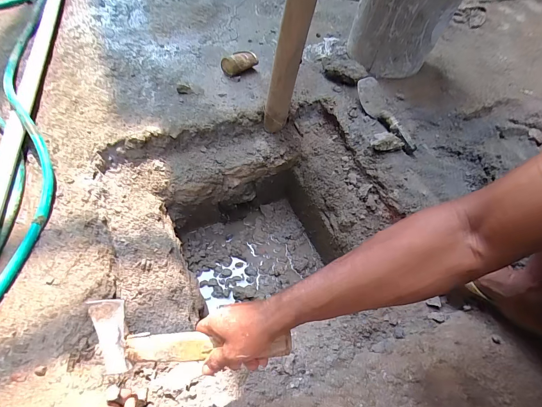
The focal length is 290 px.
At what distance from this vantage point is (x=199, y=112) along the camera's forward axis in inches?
30.90

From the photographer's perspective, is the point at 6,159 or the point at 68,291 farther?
the point at 6,159

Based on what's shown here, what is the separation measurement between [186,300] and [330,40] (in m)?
0.985

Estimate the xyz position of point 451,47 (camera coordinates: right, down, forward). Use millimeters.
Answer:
(698, -604, 1120)

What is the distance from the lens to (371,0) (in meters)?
0.861

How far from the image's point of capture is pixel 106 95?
2.514 ft

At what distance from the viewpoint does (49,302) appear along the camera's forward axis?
1.654 ft

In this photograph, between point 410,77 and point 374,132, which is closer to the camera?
point 374,132

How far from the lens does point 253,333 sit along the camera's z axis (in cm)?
34.4

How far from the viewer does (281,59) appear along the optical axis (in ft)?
2.303

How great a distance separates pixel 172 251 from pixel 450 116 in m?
0.880

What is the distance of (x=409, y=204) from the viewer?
0.693 m

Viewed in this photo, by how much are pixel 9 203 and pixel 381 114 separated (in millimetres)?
912

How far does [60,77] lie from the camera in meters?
0.778

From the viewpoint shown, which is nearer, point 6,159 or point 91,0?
point 6,159

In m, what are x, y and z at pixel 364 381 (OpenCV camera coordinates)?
(0.163, 0.307, 0.502)

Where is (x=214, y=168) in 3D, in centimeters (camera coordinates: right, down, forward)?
(-15.3, -9.4, 77.7)

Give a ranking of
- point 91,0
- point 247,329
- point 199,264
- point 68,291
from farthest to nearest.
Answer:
point 91,0
point 199,264
point 68,291
point 247,329

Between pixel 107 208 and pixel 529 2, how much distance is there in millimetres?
1709

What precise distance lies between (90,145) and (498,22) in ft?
5.012

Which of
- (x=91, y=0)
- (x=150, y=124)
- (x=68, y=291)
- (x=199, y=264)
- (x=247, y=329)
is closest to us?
(x=247, y=329)

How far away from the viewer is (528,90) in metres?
0.973

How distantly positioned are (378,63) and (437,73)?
25.2 centimetres
